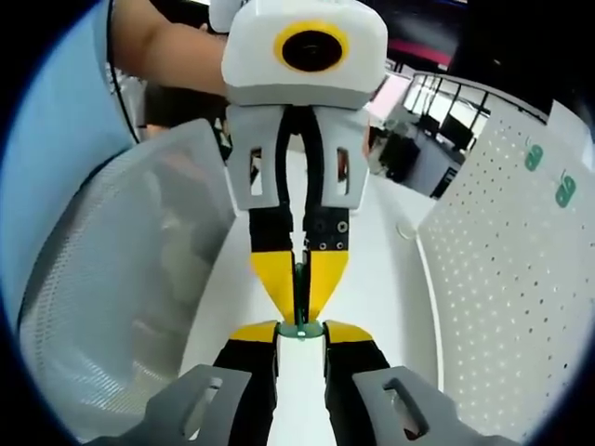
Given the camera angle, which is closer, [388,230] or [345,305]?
[345,305]

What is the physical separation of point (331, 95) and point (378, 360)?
124 mm

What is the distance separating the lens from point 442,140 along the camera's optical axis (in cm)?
198.4

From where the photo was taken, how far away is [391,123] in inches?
117.08

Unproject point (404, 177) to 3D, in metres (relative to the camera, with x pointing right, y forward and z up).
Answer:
(1.376, 2.292, 0.705)

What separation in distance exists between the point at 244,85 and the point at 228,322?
243 millimetres

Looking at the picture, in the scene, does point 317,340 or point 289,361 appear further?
point 317,340

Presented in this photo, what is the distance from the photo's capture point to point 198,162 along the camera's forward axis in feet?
0.813

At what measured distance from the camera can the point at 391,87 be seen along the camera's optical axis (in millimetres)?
546

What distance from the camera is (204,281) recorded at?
0.821 ft

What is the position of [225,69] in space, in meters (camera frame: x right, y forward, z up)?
(-0.035, 0.064, 0.076)

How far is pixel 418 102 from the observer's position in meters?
3.547

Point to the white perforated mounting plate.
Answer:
[502, 307]

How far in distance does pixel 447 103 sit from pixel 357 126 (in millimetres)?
5059

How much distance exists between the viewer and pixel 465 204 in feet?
0.870

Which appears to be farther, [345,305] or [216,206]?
[216,206]

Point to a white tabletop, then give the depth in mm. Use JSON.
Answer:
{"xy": [381, 279], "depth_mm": 313}

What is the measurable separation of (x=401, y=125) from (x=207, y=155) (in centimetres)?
323.5

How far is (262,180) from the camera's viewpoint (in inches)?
3.79
